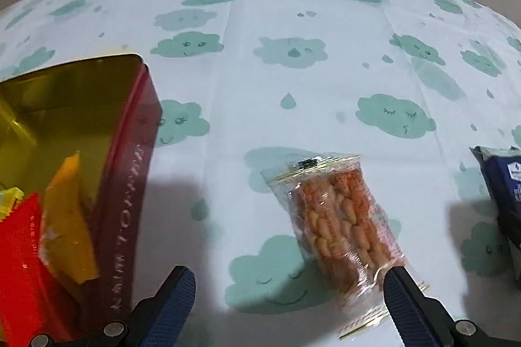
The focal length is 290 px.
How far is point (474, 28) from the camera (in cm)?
32.4
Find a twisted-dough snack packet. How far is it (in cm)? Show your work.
Position in the image: (339, 221)
Edge pixels: (313, 254), (386, 220)
Span in the image = √((386 - 313)² + (254 - 220)²) = 81 px
Physical span ≈ 4.5 cm
Distance from the camera = focal length × physical span / span in the image = 290 × 4.5 / 81 = 16.1 cm
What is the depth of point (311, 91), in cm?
21.3
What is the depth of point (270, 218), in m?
0.17
